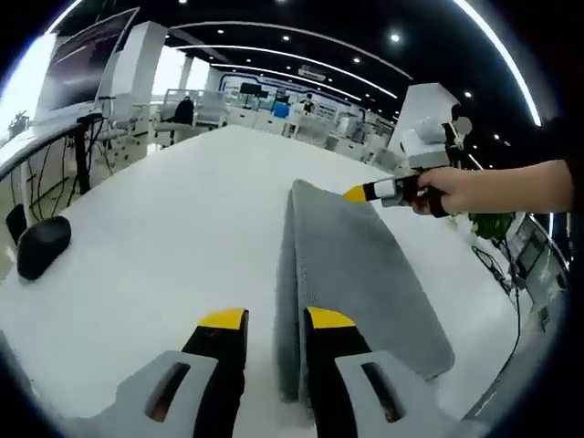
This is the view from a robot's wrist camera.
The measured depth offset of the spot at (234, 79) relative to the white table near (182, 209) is 5.049 m.
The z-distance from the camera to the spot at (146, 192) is 0.243 m.
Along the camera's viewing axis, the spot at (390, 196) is 0.252 m out.
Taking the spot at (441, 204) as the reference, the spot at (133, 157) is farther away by 1.838 m.
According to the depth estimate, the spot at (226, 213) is 0.257 m from the camera.
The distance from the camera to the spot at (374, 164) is 2.573 m.
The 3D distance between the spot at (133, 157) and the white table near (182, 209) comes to 2.860 m.
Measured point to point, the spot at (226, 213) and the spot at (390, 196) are 0.236 m apart.
